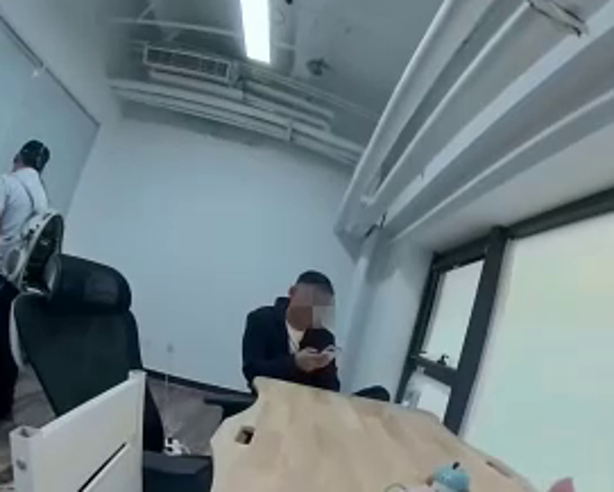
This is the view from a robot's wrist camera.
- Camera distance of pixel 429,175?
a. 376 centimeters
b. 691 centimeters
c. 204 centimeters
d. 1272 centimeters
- c
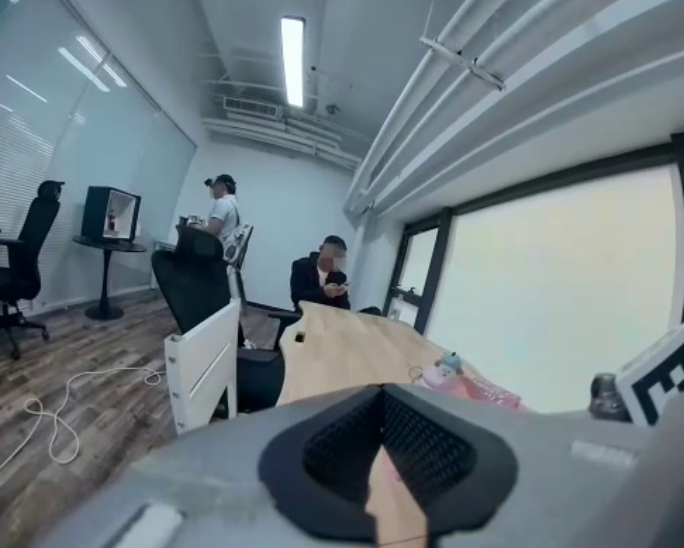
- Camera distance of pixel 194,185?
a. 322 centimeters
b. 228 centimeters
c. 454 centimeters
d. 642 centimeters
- a
